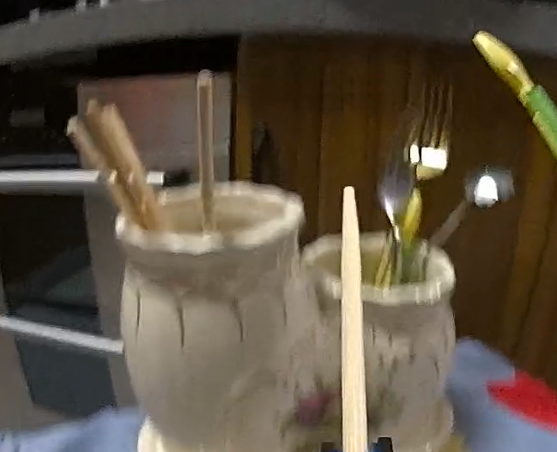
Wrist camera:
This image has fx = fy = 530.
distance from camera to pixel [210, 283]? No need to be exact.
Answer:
21 cm
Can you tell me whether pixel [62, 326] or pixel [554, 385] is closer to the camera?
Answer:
pixel [554, 385]
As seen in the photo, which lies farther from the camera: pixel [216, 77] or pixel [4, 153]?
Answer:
pixel [4, 153]
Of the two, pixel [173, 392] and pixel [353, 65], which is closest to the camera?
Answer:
pixel [173, 392]
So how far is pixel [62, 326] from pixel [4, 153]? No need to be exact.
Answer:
26 cm
